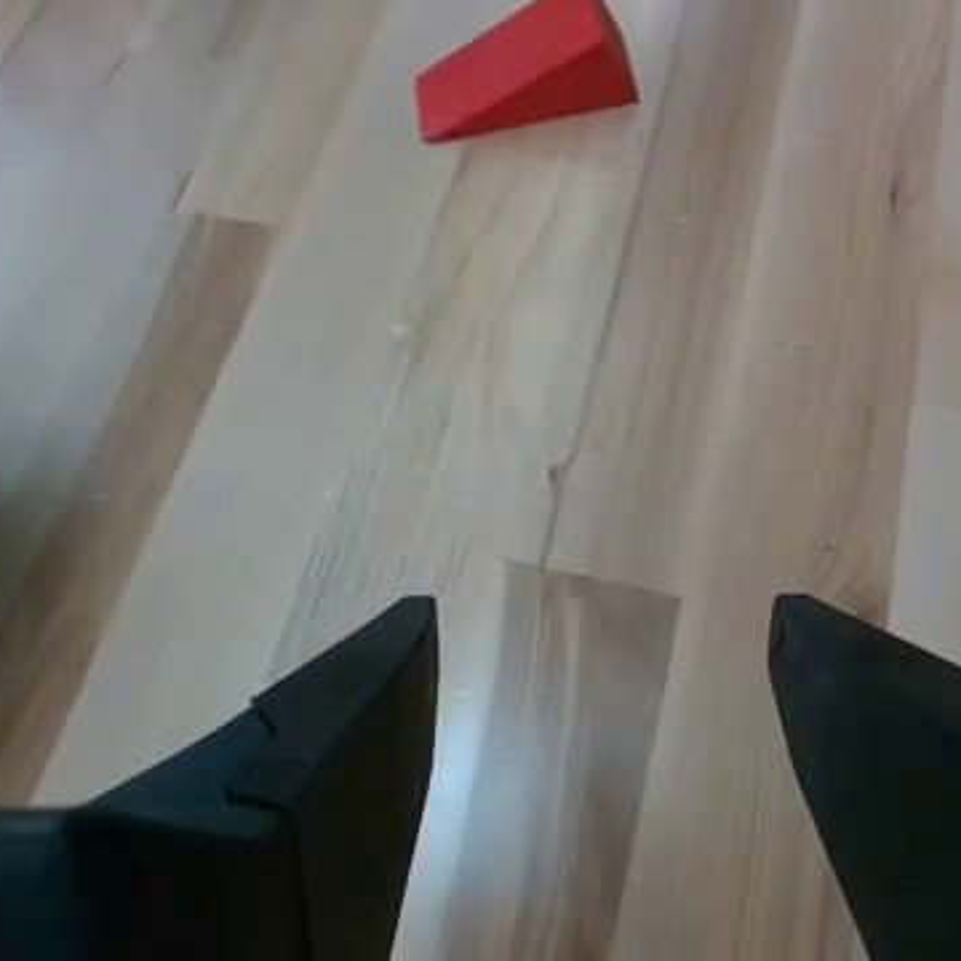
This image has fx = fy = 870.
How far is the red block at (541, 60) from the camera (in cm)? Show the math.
Actual size ≈ 6.5 cm
Opposite edges: (415, 87), (624, 44)
Apparent size = √((624 - 415)² + (87 - 44)²) = 213 px
Distance = focal length · actual size / apparent size = 870 · 6.5 / 213 = 26.5 cm
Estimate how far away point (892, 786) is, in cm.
7.8
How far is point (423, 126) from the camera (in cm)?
25.9
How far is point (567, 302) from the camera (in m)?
0.228
